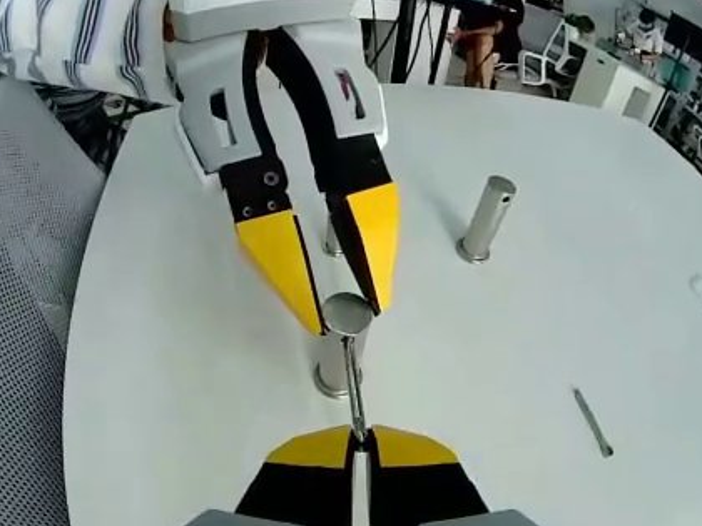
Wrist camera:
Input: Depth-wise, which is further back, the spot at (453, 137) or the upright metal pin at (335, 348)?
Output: spot at (453, 137)
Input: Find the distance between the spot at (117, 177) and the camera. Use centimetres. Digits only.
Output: 28.7
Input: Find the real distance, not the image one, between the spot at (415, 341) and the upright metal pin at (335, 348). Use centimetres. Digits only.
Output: 7.5
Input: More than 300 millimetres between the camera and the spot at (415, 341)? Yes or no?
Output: No
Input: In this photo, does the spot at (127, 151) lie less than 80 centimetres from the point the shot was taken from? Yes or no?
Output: Yes
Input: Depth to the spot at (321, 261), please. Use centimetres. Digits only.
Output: 23.5
